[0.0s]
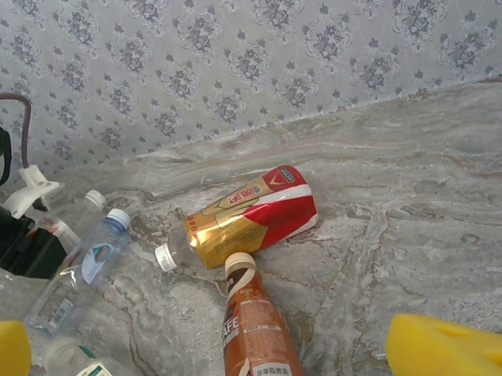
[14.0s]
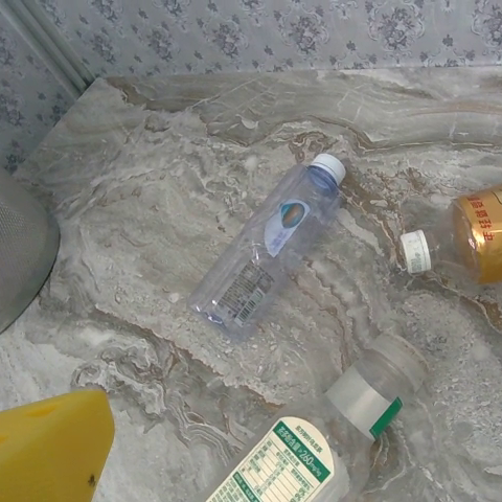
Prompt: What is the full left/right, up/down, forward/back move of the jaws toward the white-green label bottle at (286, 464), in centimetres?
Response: Roughly 1 cm to the left, 12 cm down and 8 cm forward.

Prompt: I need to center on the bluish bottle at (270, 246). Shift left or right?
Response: Should be left.

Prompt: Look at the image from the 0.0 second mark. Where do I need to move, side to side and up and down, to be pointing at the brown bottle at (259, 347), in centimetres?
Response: Adjust 4 cm to the right and 15 cm down.

